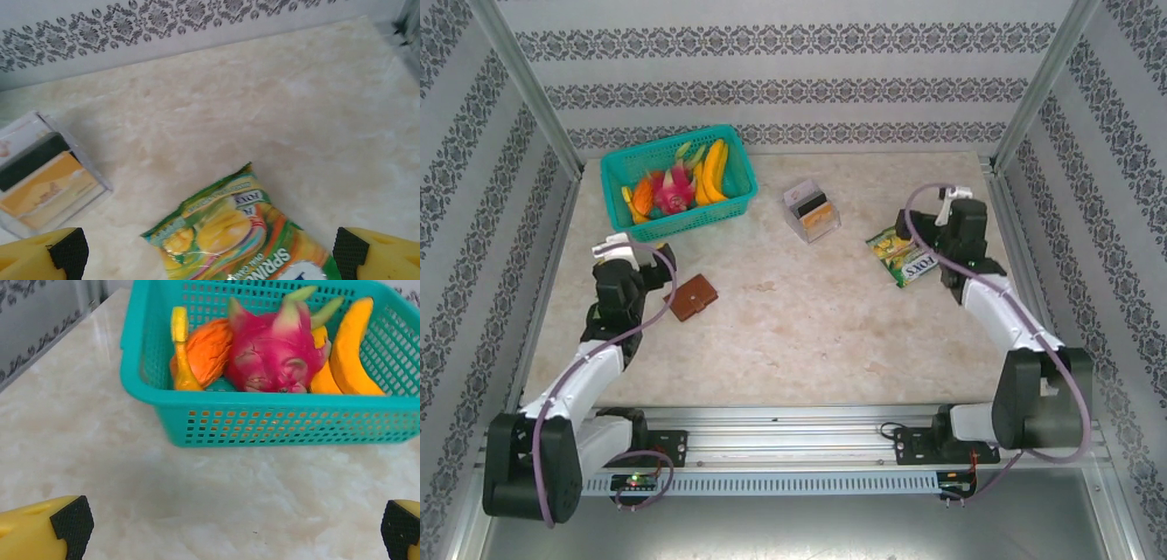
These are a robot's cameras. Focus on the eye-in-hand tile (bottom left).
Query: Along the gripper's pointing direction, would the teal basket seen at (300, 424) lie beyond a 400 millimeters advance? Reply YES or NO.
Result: NO
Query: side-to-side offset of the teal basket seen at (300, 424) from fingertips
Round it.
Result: That's 6 centimeters right.
